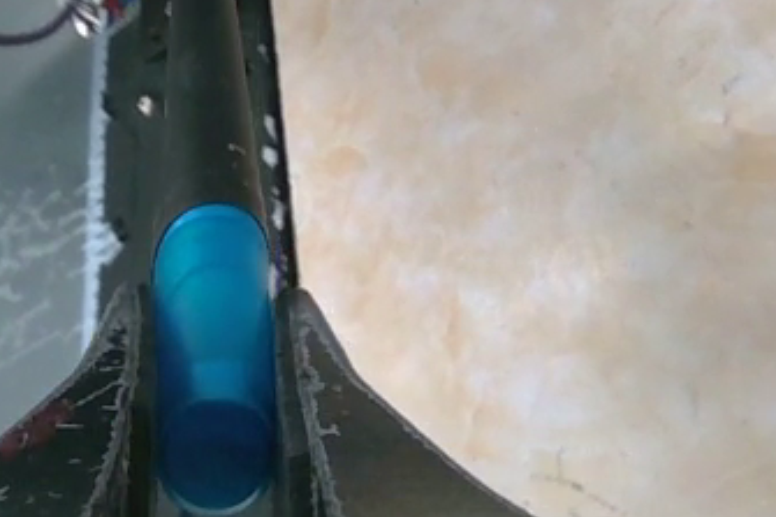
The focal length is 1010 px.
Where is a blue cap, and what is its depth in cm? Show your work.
Position in the image: (211, 256)
Opposite edges: (156, 361), (274, 357)
Span in the image = √((274 − 156)² + (361 − 357)²) = 118 px
Physical span ≈ 1.4 cm
Depth = focal length × physical span / span in the image = 1010 × 1.4 / 118 = 12.0 cm
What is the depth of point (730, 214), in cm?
29.3
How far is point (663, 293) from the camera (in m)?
0.298
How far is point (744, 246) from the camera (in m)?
0.287
